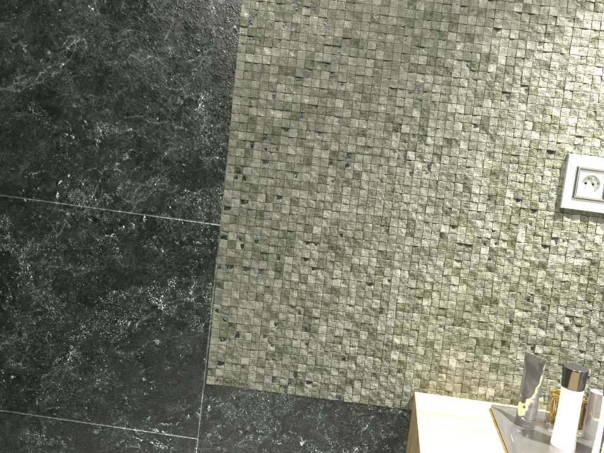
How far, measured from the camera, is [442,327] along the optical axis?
1.32 m

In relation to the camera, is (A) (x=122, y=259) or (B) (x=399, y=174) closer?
(B) (x=399, y=174)

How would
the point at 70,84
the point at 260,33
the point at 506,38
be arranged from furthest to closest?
the point at 70,84, the point at 260,33, the point at 506,38

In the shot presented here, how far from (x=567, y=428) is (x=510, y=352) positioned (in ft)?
0.80

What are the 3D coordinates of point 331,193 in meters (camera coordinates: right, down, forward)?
(0.07, -0.08, 1.34)

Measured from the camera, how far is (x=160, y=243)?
4.65 feet

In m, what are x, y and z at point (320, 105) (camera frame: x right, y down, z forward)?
(0.05, -0.29, 1.32)

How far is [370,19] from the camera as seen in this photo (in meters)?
1.29

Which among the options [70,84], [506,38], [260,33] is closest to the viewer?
[506,38]

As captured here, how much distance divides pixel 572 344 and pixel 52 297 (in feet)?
4.25

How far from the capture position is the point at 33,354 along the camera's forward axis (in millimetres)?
1499

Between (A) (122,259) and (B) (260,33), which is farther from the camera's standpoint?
(A) (122,259)

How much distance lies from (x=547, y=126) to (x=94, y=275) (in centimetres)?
116

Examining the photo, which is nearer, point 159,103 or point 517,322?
point 517,322

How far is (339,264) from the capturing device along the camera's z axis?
1.34 meters

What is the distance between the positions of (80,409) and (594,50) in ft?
5.05

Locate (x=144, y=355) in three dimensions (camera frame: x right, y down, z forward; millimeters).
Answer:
(-390, 324, 1450)

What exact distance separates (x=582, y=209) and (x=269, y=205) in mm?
749

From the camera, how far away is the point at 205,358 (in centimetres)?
142

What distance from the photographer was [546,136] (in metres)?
1.24

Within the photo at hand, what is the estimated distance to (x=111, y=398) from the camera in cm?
147

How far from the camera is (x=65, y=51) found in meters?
1.42

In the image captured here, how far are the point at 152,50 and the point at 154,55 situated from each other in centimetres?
1
